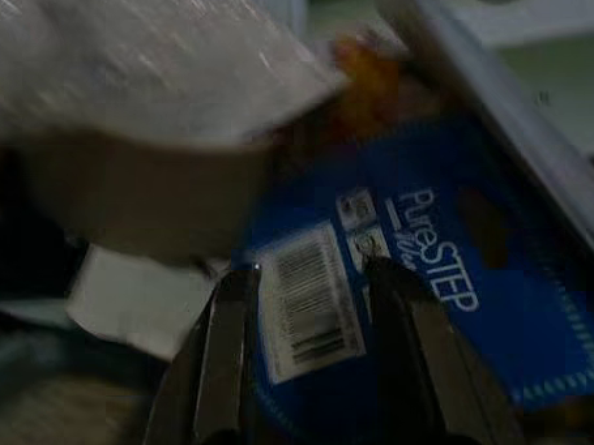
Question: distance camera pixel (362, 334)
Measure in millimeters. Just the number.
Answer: 120

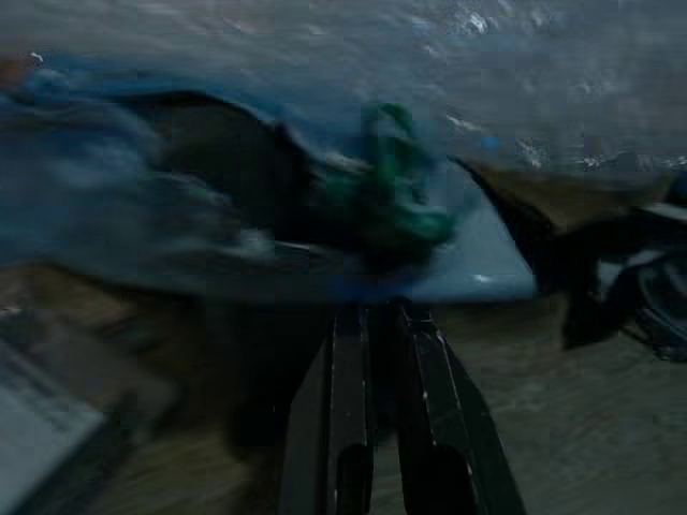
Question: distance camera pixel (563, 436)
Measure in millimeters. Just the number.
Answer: 165

